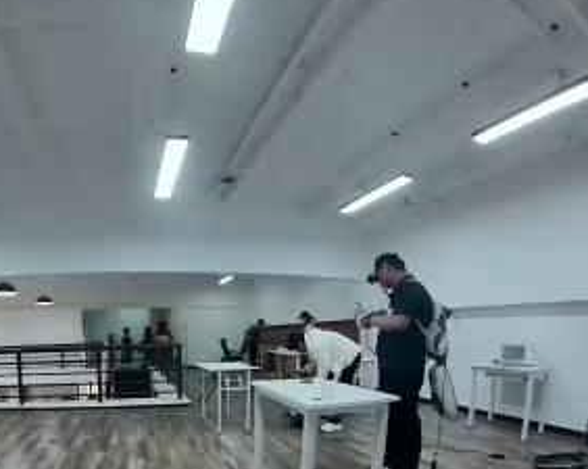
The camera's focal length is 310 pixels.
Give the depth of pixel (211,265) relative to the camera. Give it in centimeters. 481.0
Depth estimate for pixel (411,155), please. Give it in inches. 176.4
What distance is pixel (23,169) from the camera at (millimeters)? 3414
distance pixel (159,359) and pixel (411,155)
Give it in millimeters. 4740
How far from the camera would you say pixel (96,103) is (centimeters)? 297.2
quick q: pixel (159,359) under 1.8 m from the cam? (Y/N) N.
